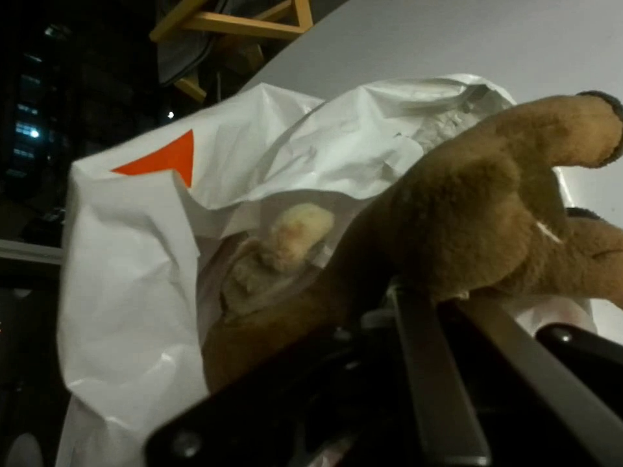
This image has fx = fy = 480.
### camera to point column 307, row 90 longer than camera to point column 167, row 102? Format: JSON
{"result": false}

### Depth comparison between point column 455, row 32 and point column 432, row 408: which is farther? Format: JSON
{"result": "point column 455, row 32"}

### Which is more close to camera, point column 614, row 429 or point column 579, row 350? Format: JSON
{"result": "point column 614, row 429"}

